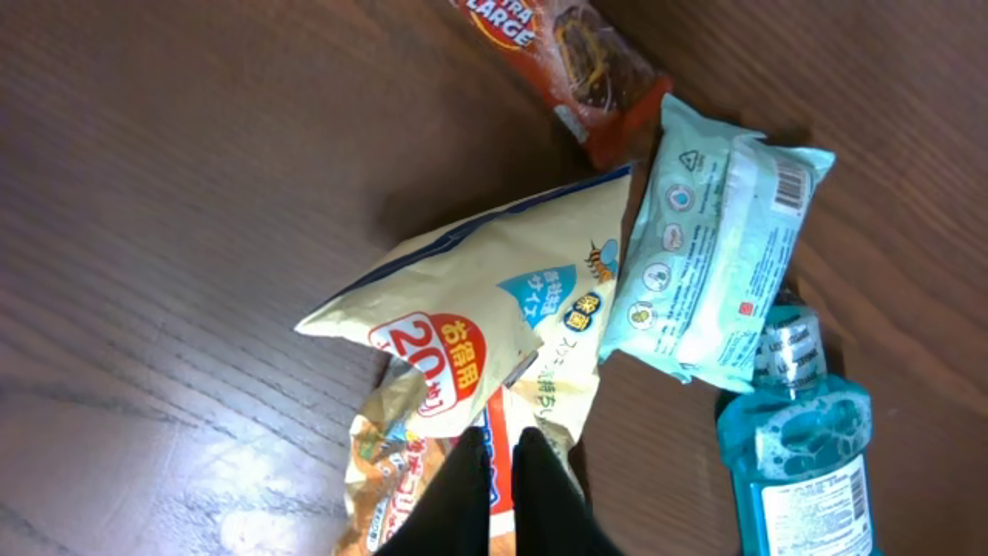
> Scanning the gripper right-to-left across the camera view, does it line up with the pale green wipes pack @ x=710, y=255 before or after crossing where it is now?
before
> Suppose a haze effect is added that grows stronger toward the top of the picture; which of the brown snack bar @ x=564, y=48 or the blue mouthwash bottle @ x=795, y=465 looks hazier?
the brown snack bar
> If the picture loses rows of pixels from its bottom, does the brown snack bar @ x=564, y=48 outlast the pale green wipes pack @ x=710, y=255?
yes
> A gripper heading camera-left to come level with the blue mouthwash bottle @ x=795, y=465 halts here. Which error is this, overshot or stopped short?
overshot
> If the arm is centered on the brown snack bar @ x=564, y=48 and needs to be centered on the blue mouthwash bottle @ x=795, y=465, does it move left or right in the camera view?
right
